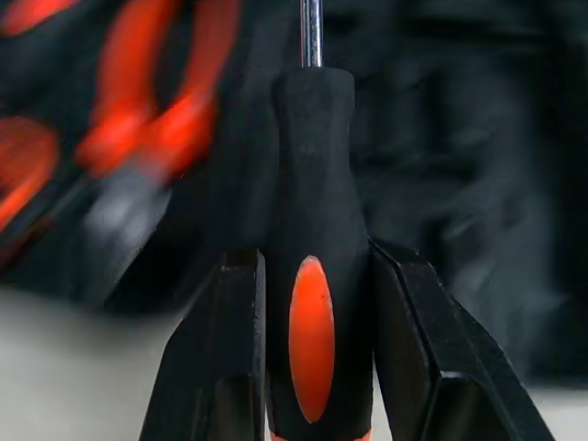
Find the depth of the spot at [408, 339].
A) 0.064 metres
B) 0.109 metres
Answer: A
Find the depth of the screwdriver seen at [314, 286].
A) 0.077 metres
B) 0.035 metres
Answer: A
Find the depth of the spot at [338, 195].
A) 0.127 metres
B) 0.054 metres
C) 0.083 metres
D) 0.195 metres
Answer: C
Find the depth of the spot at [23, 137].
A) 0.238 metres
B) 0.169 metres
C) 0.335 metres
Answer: B
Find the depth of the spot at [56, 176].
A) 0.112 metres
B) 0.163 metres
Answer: B
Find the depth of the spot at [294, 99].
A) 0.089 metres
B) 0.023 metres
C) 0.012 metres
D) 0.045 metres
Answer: A
